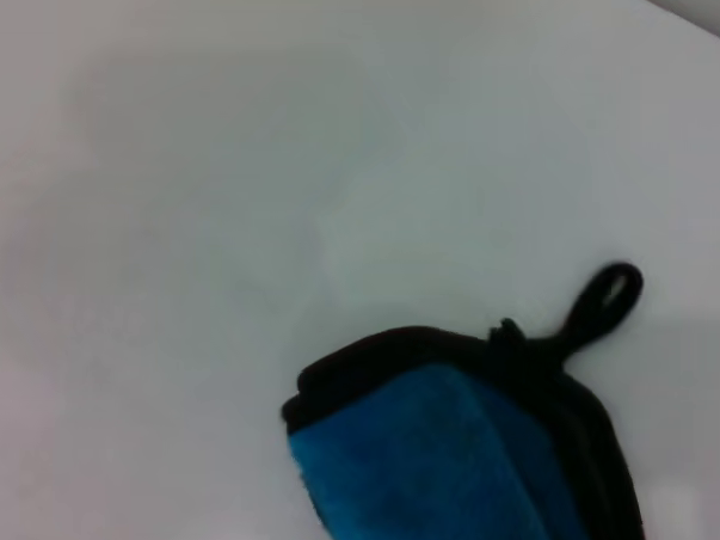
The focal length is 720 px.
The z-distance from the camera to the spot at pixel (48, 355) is 0.226 metres.
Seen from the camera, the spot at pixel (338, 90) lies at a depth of 0.264 metres.
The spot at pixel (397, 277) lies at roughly 0.240 metres from the camera.
